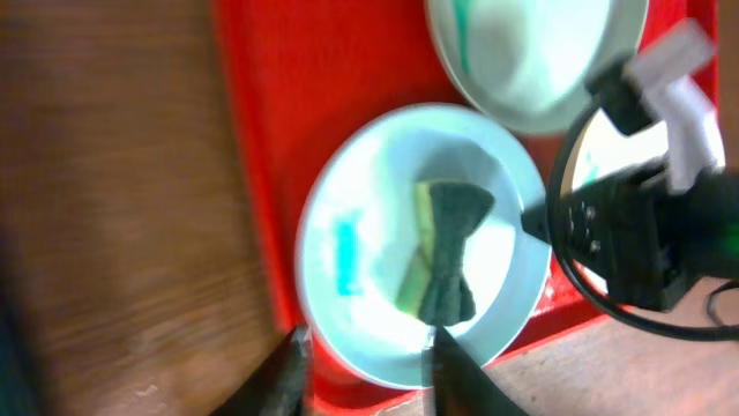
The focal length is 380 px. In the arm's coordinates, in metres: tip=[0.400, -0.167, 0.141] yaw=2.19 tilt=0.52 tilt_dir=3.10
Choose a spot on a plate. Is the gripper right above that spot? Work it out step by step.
Plate: pixel (432, 140)
Spot straight below the gripper: (290, 250)
Error right in the picture ≈ 0.097 m
Error up in the picture ≈ 0.073 m
Picture right, in the arm's axes = (cos(yaw), sin(yaw)) = (cos(2.19), sin(2.19)) = (-0.580, 0.814)
Picture up, in the arm's axes = (-sin(yaw), cos(yaw)) = (-0.814, -0.580)
Move = error right × picture right + error up × picture up = 0.097 × (-0.580, 0.814) + 0.073 × (-0.814, -0.580) = (-0.116, 0.037) m
Target = tip + move = (0.400, -0.167) + (-0.116, 0.037) = (0.284, -0.130) m
Distance to move = √((-0.116)² + 0.037²) = 0.122 m
Lined up (within 0.02 m)? 0.122 ≥ 0.02, so no
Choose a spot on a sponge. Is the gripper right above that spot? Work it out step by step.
Sponge: pixel (453, 202)
Spot straight below the gripper: (290, 250)
Error right in the picture ≈ 0.116 m
Error up in the picture ≈ 0.029 m
Picture right, in the arm's axes = (cos(yaw), sin(yaw)) = (cos(2.19), sin(2.19)) = (-0.580, 0.814)
Picture up, in the arm's axes = (-sin(yaw), cos(yaw)) = (-0.814, -0.580)
Move = error right × picture right + error up × picture up = 0.116 × (-0.580, 0.814) + 0.029 × (-0.814, -0.580) = (-0.091, 0.078) m
Target = tip + move = (0.400, -0.167) + (-0.091, 0.078) = (0.309, -0.089) m
Distance to move = √((-0.091)² + 0.078²) = 0.120 m
Lined up (within 0.02 m)? 0.120 ≥ 0.02, so no
